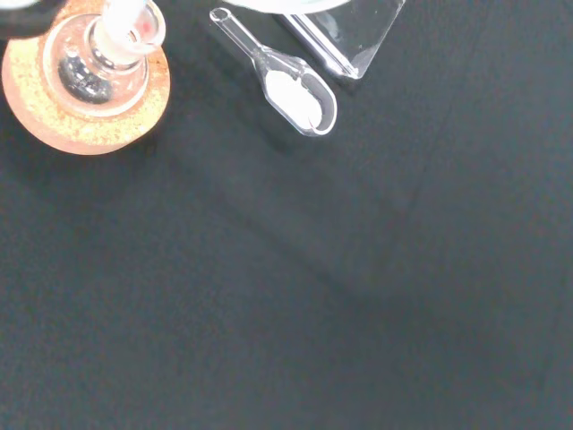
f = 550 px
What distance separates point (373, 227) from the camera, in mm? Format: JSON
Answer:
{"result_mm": 411}
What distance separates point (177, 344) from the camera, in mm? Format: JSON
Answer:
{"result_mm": 318}
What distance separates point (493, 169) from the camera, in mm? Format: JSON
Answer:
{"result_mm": 497}
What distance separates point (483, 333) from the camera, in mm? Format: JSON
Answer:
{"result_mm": 471}
